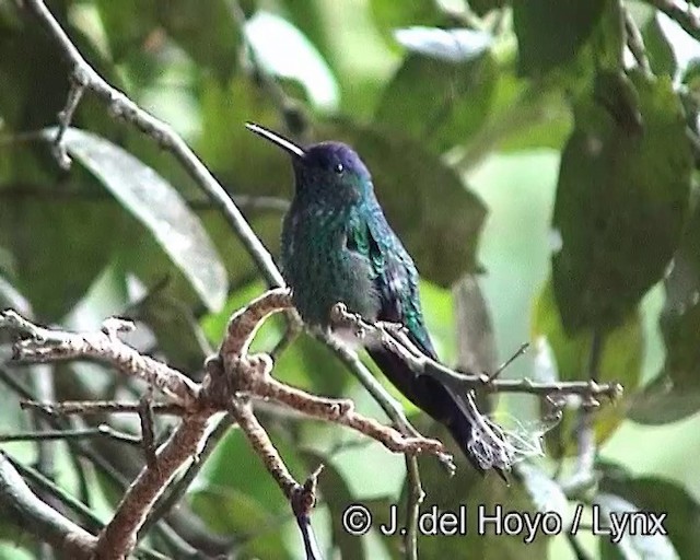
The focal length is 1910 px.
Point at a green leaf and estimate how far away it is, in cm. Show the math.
Pixel: (618, 202)
Opposite edges: (590, 325), (649, 80)
Size in the image = √((649 − 590)² + (325 − 80)²) = 252 px
True size ≈ 7.1 cm
Depth = focal length × true size ÷ size in the image = 1910 × 7.1 ÷ 252 = 53.8 cm
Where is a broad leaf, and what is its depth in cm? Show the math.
Pixel: (154, 211)
Opposite edges: (73, 128), (226, 288)
Size in the image = √((226 − 73)² + (288 − 128)²) = 221 px
True size ≈ 6.1 cm
Depth = focal length × true size ÷ size in the image = 1910 × 6.1 ÷ 221 = 52.7 cm
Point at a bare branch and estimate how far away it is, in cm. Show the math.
Pixel: (463, 378)
Opposite edges: (334, 322), (616, 398)
Size in the image = √((616 − 334)² + (398 − 322)²) = 292 px
True size ≈ 6.0 cm
Depth = focal length × true size ÷ size in the image = 1910 × 6.0 ÷ 292 = 39.2 cm
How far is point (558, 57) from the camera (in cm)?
52.0
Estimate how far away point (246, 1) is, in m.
0.639
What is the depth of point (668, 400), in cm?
55.9
